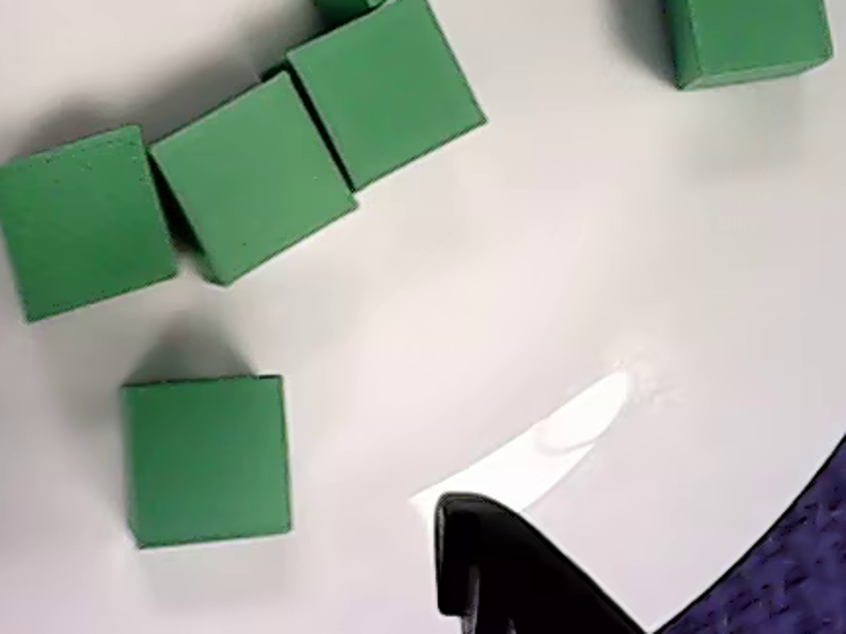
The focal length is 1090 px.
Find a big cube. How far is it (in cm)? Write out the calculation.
Position in the image: (207, 440)
Edges: (199, 382), (212, 540)
Apparent size = √((212 - 199)² + (540 - 382)²) = 159 px
Real size ≈ 2.3 cm
Distance = focal length · real size / apparent size = 1090 · 2.3 / 159 = 15.8 cm
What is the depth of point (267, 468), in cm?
15.5
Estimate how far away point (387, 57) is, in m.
0.155
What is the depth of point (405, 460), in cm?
17.9
